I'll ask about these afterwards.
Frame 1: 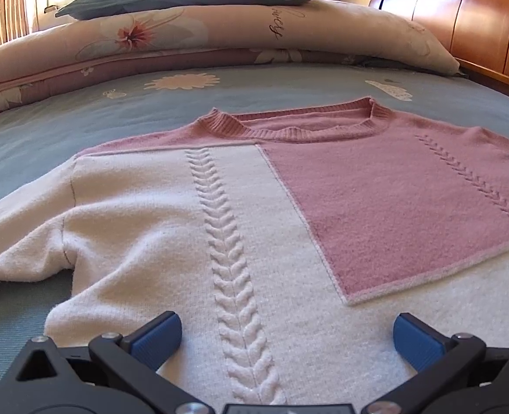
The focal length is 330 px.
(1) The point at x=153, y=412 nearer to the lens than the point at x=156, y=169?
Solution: Yep
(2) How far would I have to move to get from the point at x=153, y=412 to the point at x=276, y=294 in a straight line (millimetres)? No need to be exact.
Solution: 105
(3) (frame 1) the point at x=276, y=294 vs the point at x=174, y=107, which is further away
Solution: point at x=174, y=107
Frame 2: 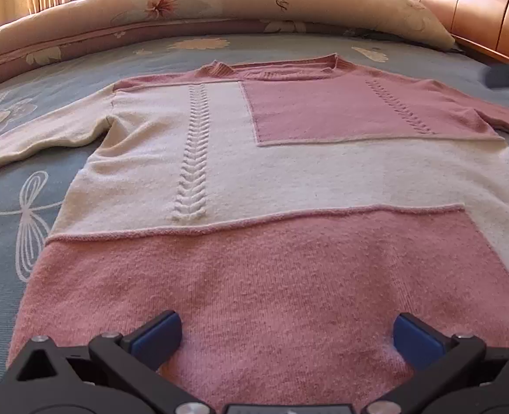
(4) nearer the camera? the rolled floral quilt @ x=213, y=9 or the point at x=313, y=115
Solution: point at x=313, y=115
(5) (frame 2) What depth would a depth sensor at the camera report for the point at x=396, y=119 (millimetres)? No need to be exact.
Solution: 324
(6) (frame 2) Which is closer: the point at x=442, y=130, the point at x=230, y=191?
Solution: point at x=230, y=191
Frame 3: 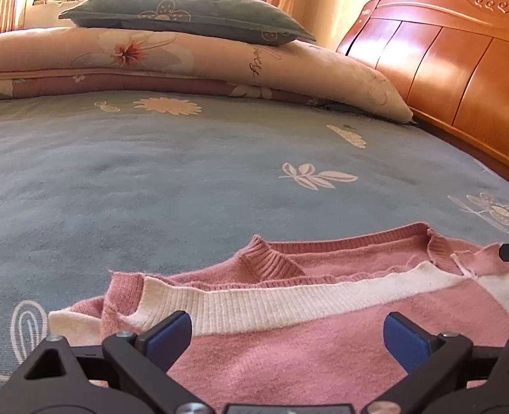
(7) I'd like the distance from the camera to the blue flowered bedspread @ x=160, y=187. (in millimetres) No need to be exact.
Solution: 343
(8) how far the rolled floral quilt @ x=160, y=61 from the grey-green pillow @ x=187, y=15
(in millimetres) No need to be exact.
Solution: 171
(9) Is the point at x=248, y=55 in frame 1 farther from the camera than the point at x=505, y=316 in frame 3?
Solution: Yep
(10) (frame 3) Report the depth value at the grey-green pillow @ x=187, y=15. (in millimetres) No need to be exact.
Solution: 762
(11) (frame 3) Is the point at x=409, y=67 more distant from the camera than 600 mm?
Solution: Yep
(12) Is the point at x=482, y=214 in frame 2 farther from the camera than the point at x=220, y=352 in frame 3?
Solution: Yep
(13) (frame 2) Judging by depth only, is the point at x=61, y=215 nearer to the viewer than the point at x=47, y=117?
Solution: Yep
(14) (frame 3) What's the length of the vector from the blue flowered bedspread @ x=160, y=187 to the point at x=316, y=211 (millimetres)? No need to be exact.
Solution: 172
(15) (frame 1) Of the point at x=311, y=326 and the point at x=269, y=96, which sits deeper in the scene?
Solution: point at x=269, y=96
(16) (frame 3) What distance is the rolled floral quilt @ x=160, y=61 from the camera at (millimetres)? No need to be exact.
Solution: 725
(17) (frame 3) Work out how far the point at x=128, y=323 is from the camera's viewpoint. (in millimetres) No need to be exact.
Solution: 155
